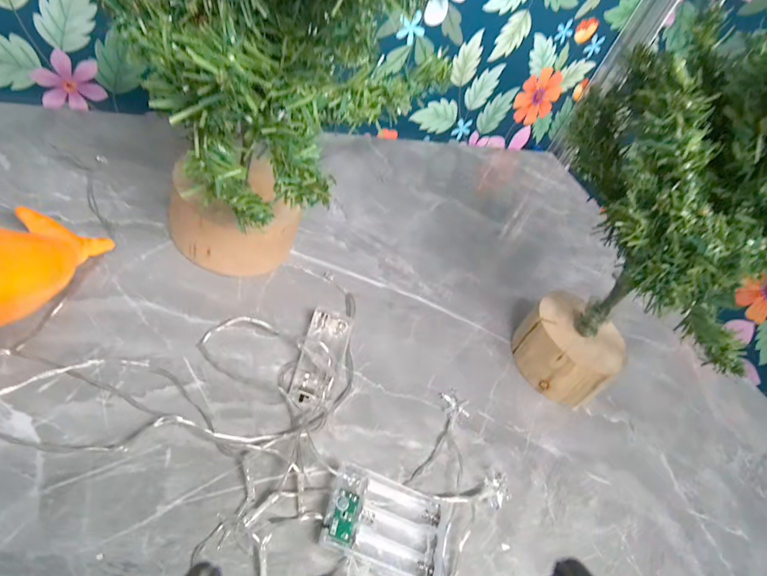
Question: Guess how far the lidless battery holder located at (387, 522) is from the lens. I need it in cm. Round it. Reply in plain English.
Answer: Looking through the camera, the lidless battery holder located at (387, 522) is about 35 centimetres away.

Question: I'm curious how long the lidless battery holder located at (387, 522) is. I need it in cm. Round it. Reply in plain English.
Answer: End to end, the lidless battery holder located at (387, 522) spans about 9 centimetres.

